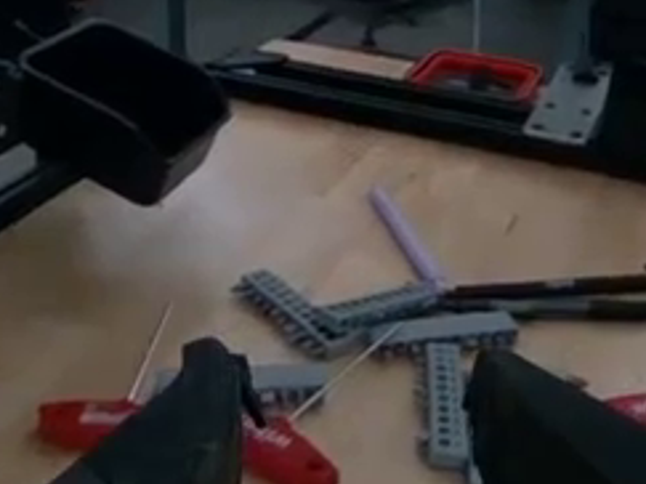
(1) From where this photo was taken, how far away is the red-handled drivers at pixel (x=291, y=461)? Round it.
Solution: about 38 centimeters
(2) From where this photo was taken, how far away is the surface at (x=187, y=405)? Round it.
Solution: about 9 centimeters
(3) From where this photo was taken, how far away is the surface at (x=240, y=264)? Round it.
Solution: about 54 centimeters
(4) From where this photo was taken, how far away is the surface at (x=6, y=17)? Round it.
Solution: about 55 centimeters
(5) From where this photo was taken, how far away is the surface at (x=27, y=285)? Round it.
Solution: about 51 centimeters
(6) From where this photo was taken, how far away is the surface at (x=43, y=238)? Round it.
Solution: about 56 centimeters
